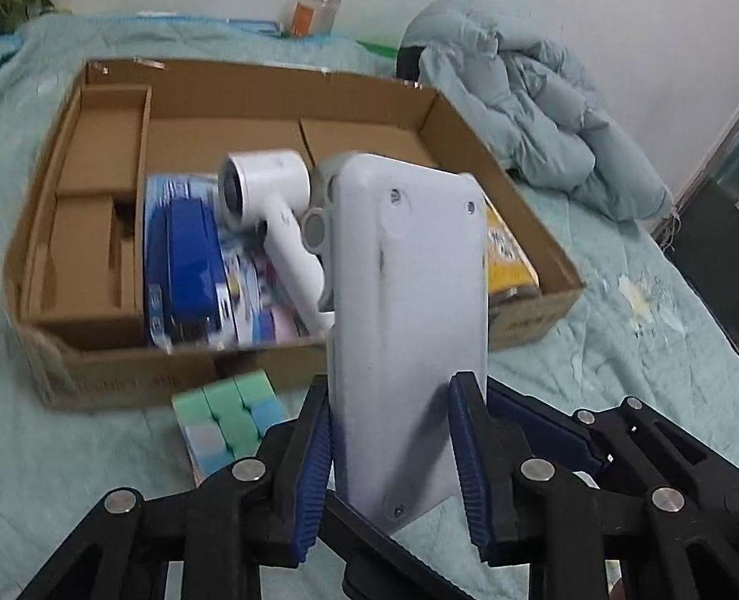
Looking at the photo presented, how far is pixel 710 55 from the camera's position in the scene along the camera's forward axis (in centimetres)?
124.6

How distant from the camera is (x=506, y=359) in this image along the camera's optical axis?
0.389 meters

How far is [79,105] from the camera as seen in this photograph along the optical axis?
0.330 meters

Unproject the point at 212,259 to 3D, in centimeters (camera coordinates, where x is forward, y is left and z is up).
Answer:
(24.7, 9.3, 2.2)

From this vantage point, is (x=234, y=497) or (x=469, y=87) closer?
(x=234, y=497)

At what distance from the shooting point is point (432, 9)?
0.636 meters

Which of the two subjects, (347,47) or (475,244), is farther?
(347,47)

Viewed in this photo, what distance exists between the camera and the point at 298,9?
73.0 cm

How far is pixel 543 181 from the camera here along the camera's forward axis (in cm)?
60.3

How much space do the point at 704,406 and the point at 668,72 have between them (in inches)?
60.13

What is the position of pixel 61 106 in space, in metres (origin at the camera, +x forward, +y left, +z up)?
(0.295, 0.280, 0.165)

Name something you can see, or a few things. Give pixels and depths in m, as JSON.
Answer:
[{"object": "pastel cube puzzle", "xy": [227, 422], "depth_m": 0.226}, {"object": "grey-blue jacket", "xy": [540, 116], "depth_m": 0.561}, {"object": "white hair dryer", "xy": [270, 209], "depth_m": 0.308}, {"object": "orange jar", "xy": [313, 12], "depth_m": 0.723}, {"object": "cardboard box", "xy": [73, 216], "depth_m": 0.284}]

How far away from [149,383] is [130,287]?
0.058 meters

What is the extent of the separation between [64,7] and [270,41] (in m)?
0.464

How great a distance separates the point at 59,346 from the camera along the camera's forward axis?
0.197 m

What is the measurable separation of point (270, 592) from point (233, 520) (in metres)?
0.207

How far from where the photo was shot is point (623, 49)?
3.713ft

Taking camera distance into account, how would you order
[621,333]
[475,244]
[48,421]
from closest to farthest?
[475,244], [48,421], [621,333]
